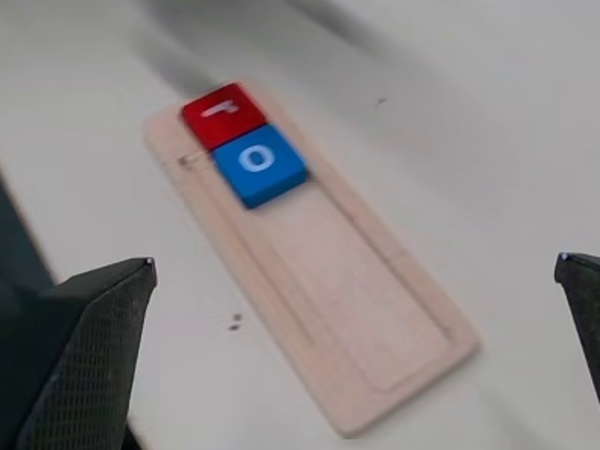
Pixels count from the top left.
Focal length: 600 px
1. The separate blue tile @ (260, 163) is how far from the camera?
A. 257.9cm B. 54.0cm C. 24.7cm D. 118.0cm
C. 24.7cm
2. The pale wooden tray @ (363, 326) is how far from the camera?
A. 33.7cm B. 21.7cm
B. 21.7cm
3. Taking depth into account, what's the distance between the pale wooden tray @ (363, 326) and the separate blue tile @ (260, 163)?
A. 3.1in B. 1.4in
A. 3.1in
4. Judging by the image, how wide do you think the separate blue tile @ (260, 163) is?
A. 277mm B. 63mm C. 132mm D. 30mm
D. 30mm
